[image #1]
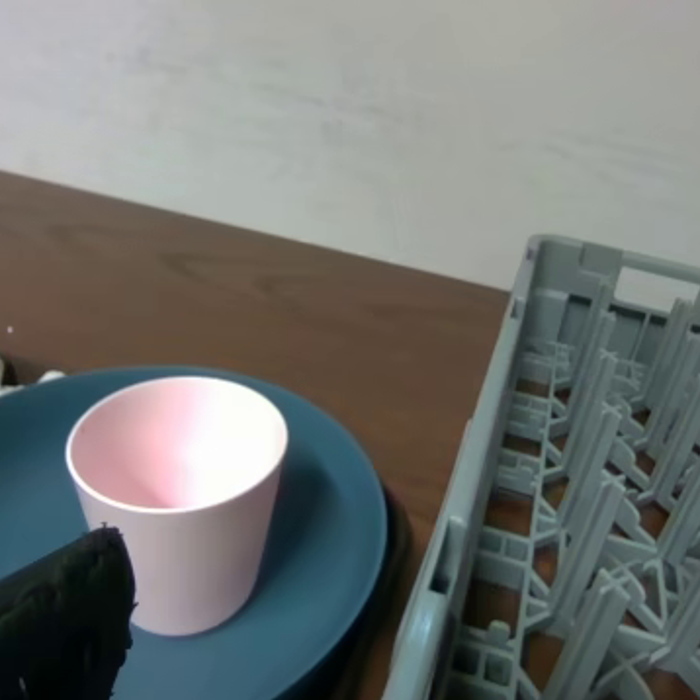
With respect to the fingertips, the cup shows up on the left side of the frame.
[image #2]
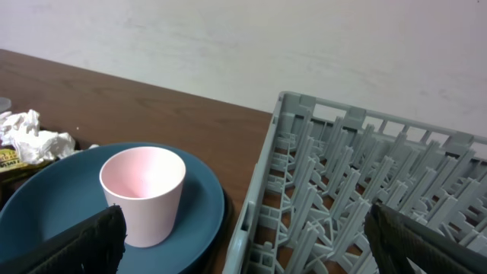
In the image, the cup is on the left.
